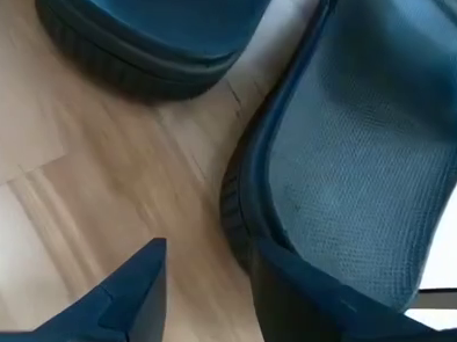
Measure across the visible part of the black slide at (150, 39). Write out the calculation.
True size ~ 6.9 cm
Edge pixels: (53, 39), (248, 39)
Size in the image = 248 - 53 = 195 px
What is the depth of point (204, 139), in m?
0.15
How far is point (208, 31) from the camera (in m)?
0.13
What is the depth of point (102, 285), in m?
0.07
